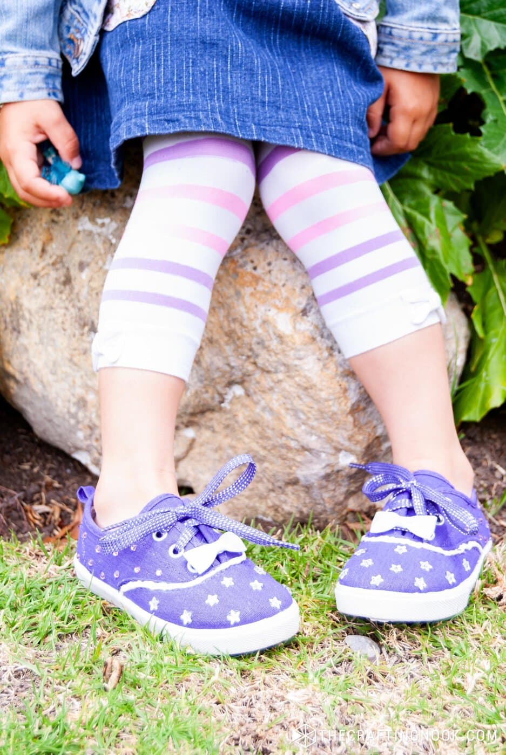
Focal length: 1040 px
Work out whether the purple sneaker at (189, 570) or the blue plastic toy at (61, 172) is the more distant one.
The blue plastic toy
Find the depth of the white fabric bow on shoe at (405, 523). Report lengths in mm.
691 mm
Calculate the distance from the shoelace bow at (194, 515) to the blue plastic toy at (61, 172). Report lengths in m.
0.288 m
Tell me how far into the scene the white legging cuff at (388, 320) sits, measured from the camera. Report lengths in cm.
73.9 cm
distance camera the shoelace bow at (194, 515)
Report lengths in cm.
67.7 cm
